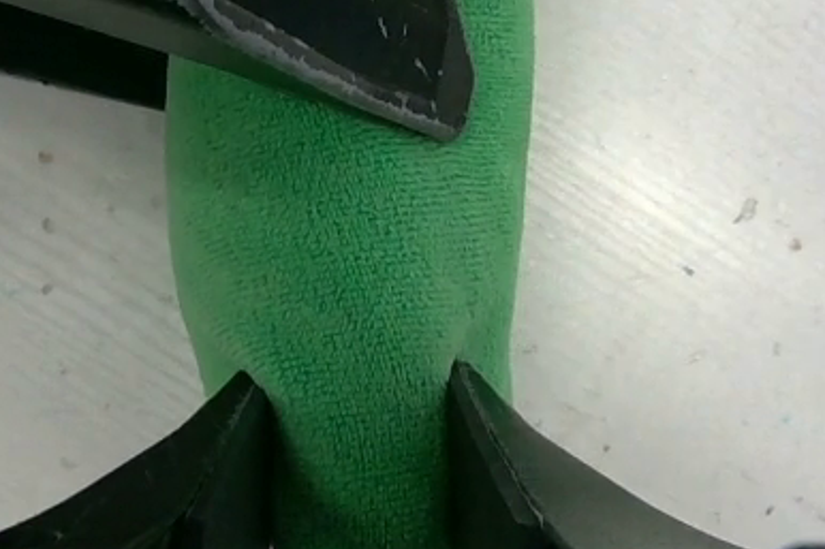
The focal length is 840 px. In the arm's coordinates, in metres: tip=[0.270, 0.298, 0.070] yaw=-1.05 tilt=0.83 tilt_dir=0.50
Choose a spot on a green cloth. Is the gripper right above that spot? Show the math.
Green cloth: pixel (343, 246)
Where the gripper would land: (359, 383)
Offset right in the picture ≈ -0.004 m
Offset up in the picture ≈ 0.024 m
Picture right, in the arm's axes = (cos(yaw), sin(yaw)) = (cos(-1.05), sin(-1.05)) = (0.498, -0.867)
Picture up, in the arm's axes = (-sin(yaw), cos(yaw)) = (0.867, 0.498)
Move = offset right × picture right + offset up × picture up = -0.004 × (0.498, -0.867) + 0.024 × (0.867, 0.498) = (0.019, 0.015) m
New position = tip + move = (0.270, 0.298) + (0.019, 0.015) = (0.289, 0.313) m
Length of the move = √(0.019² + 0.015²) = 0.024 m
Lined up (within 0.02 m)? 0.024 ≥ 0.02, so no
